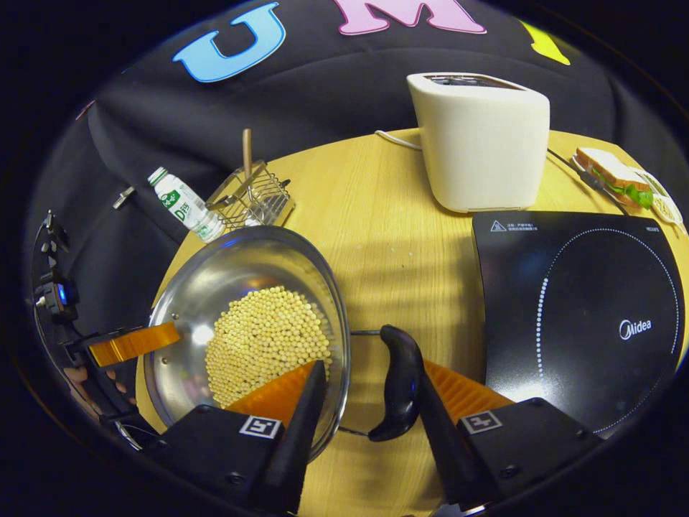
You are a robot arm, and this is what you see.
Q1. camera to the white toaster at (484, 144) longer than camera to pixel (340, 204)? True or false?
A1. False

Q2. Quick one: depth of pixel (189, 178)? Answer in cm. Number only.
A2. 68.0

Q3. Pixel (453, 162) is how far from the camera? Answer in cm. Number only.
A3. 18.7

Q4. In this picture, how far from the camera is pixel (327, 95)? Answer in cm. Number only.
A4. 43.2

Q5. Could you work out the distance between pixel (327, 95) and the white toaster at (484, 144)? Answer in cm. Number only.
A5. 47.4

